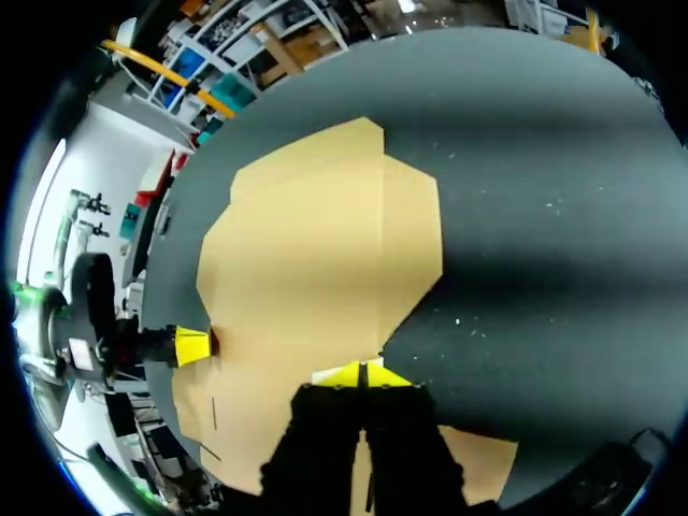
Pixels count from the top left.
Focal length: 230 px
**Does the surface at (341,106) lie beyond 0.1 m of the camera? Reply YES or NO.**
YES

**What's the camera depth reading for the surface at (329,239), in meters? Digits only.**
0.155

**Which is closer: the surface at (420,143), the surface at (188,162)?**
surface at (420,143)

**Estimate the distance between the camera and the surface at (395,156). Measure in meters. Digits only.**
0.148

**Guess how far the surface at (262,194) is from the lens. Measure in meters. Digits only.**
0.203

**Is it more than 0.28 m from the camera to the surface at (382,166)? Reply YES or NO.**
NO

